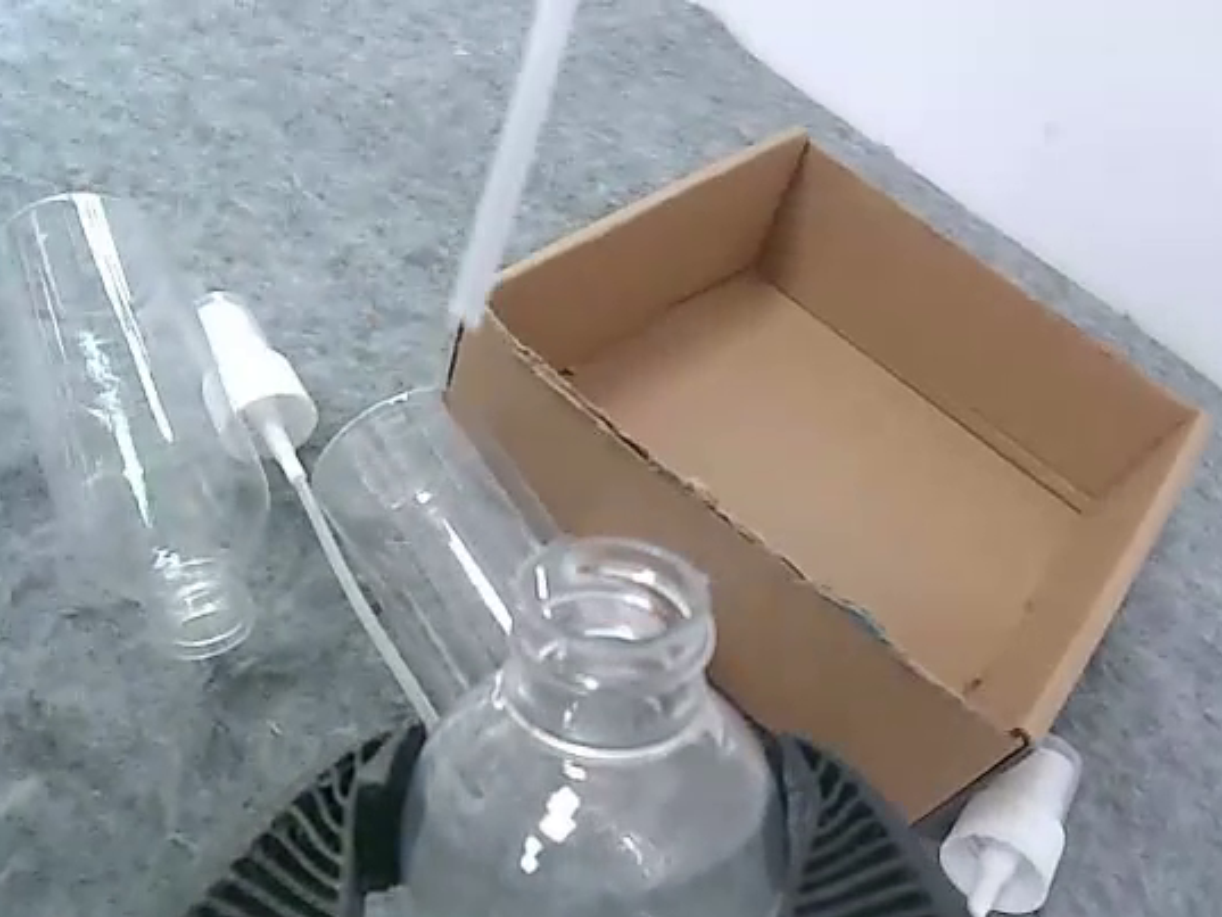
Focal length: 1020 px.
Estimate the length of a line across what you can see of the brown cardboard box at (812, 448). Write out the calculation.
Real span: about 16.5 cm
Endpoints: (534, 257), (1098, 646)
Span in pixels = sqrt((1098 - 534)^2 + (646 - 257)^2) = 685 px
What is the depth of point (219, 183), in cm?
31.5
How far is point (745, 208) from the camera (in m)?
0.329
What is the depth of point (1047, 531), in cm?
33.0
